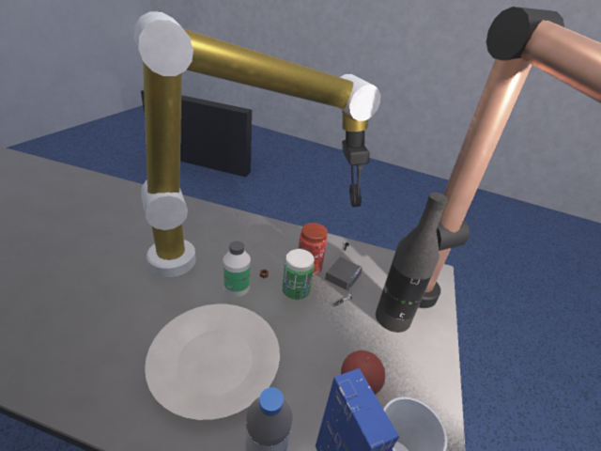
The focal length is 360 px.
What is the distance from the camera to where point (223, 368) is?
628mm

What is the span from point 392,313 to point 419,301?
0.192 feet

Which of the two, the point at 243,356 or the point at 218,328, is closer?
the point at 243,356

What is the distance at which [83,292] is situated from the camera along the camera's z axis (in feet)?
2.420

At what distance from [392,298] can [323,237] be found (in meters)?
0.193

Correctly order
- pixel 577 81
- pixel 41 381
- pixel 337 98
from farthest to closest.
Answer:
1. pixel 337 98
2. pixel 41 381
3. pixel 577 81

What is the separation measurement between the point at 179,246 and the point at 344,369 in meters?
0.432

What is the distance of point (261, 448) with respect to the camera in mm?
464

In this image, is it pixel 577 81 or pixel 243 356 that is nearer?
pixel 577 81

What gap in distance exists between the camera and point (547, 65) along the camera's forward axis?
46.8 centimetres

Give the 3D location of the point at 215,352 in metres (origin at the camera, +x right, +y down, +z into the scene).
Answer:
(-0.154, 0.231, 0.652)

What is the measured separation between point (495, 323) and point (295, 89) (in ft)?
5.848

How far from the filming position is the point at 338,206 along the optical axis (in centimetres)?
271.6

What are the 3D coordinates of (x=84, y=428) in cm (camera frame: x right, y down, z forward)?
(-32.0, 30.1, 53.2)

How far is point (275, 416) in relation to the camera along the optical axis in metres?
0.450

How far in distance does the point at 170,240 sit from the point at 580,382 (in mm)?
1950

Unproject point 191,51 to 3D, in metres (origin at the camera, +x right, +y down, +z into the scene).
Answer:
(-0.171, -0.273, 0.563)

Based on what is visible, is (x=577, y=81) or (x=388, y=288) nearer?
(x=577, y=81)

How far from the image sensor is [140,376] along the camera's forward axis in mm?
606

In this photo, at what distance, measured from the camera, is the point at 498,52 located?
1.710 feet

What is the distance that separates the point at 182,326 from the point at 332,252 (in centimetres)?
41.2

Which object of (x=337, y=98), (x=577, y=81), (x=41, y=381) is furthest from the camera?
(x=337, y=98)

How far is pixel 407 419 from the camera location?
53.2 centimetres
